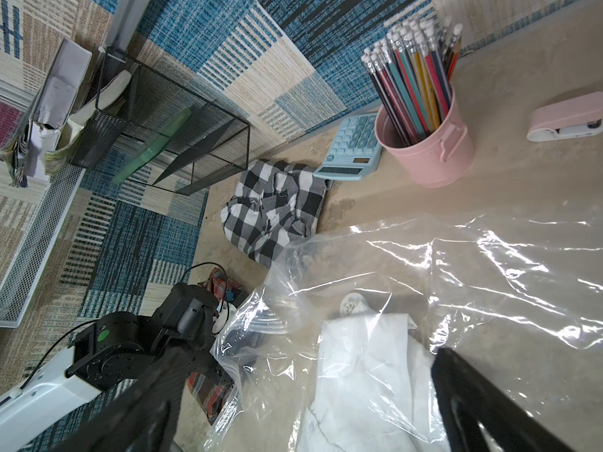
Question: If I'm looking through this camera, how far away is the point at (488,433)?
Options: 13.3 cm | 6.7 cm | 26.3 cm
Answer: 6.7 cm

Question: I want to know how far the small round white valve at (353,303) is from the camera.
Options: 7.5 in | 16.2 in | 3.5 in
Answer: 16.2 in

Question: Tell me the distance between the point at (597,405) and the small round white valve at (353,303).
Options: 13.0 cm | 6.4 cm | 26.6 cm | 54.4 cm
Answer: 26.6 cm

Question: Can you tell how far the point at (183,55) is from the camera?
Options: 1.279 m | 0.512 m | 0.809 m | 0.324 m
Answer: 0.512 m

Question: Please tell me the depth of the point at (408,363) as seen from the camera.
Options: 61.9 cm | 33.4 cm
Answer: 33.4 cm

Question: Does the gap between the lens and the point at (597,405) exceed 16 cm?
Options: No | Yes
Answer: Yes

